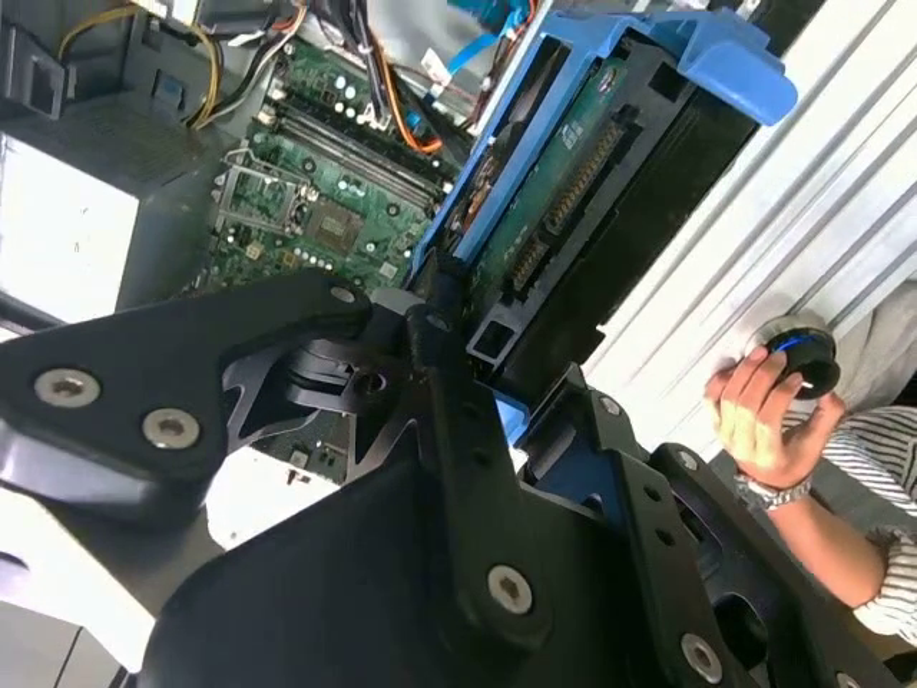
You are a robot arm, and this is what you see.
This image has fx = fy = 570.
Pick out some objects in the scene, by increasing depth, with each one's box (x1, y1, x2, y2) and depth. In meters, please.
1. blue cable: [447, 9, 527, 76], 0.358 m
2. green motherboard: [278, 40, 458, 186], 0.421 m
3. green motherboard: [208, 125, 428, 292], 0.470 m
4. silver wristwatch: [735, 472, 812, 510], 0.578 m

